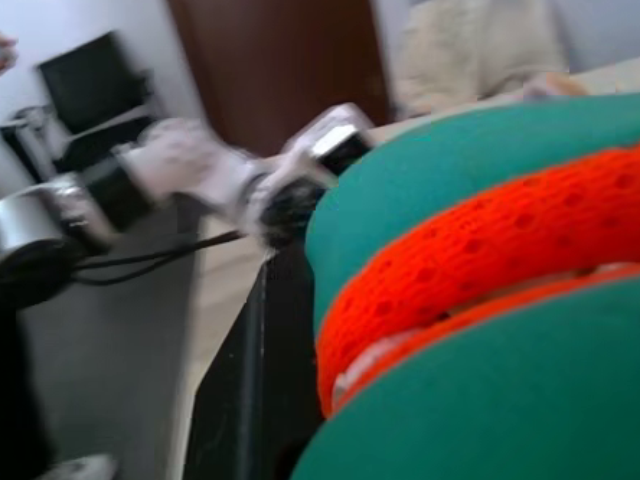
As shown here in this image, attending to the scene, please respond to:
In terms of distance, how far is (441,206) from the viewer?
0.067m

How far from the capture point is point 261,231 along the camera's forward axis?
39.9 cm

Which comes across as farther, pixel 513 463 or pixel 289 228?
pixel 289 228

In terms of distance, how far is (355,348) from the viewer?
0.064 metres

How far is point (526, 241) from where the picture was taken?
0.195ft

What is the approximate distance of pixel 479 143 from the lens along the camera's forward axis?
2.74 inches

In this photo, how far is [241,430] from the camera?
2.54 inches

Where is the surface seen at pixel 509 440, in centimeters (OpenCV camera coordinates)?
(1.5, 1.6, 4.8)

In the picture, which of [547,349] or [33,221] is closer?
[547,349]

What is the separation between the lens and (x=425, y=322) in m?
0.061

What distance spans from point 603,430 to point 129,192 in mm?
398

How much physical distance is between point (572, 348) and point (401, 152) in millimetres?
39

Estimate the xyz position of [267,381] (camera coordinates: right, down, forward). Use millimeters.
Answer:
(-6, 17, 68)

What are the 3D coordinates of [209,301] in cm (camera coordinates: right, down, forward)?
(-10.1, 5.6, 51.8)

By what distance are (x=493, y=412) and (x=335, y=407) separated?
0.064ft

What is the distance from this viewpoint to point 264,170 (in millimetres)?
410

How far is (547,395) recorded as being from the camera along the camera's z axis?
0.049 meters

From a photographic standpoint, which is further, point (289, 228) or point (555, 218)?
point (289, 228)

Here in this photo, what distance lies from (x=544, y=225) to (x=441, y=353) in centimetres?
1.7
